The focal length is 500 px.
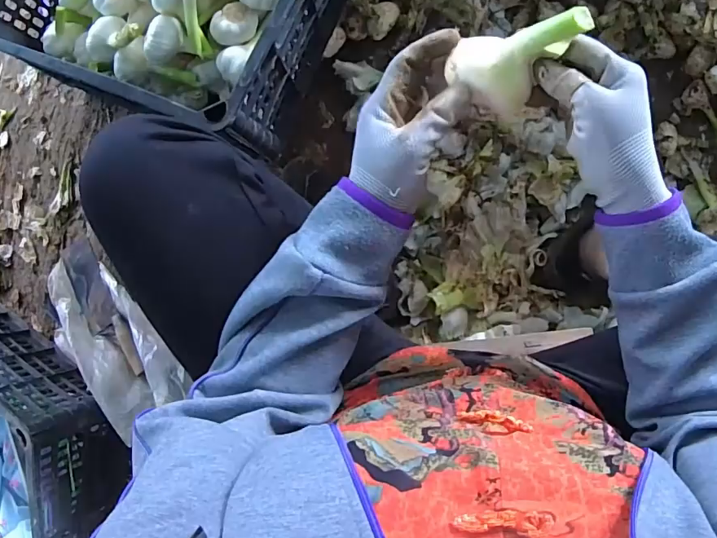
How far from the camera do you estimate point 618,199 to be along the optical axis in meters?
0.308

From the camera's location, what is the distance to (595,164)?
11.87 inches

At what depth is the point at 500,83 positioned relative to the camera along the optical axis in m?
0.323

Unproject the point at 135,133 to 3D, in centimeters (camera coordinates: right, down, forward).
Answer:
(-18.5, -10.3, 37.0)

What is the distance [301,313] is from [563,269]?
1.494ft

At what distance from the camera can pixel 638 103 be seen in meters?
0.289

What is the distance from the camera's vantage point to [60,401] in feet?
2.085

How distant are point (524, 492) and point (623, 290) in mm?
178

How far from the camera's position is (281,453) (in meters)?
0.262

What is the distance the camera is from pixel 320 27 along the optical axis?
2.123ft

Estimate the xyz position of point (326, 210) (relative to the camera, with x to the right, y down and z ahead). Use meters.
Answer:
(-0.023, -0.042, 0.361)

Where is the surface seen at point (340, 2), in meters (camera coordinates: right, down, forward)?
(-0.040, -0.387, 0.664)

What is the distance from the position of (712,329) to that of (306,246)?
11.71 inches

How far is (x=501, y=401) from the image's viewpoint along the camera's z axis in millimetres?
330

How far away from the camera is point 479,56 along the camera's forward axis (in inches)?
12.69

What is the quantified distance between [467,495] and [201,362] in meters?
0.280
